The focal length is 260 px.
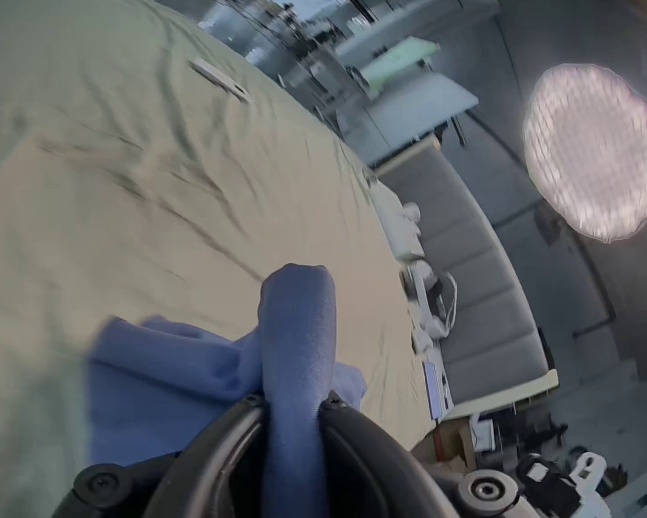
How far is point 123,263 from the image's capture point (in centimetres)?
16.4

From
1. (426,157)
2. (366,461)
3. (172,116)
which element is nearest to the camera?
(366,461)

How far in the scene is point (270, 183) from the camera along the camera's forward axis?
0.411 metres

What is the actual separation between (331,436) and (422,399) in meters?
0.571

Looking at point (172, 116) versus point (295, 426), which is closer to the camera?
point (295, 426)

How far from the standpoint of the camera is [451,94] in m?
2.436

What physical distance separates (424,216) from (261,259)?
2.940 ft

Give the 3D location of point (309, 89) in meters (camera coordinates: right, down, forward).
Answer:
(-0.209, -3.034, 3.934)

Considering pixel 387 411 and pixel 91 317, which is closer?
pixel 91 317

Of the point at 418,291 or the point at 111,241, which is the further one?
the point at 418,291

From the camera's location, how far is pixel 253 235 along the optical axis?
315mm

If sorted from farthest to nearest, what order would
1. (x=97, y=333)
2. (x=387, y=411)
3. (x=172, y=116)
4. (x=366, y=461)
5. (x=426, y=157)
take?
(x=426, y=157) > (x=387, y=411) > (x=172, y=116) > (x=97, y=333) > (x=366, y=461)

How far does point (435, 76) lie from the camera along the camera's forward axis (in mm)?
2801

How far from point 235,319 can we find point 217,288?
0.117ft

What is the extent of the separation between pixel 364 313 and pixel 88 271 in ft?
1.395

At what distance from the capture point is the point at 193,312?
0.200 meters

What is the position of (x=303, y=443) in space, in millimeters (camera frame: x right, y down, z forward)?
(-6, 62, 71)

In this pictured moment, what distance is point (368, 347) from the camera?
0.419m

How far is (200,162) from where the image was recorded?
0.294 m

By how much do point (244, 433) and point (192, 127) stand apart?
38.9 cm

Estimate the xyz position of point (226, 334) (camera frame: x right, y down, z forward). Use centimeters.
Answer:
(-9.0, 6.9, 21.7)

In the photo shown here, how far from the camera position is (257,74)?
680mm
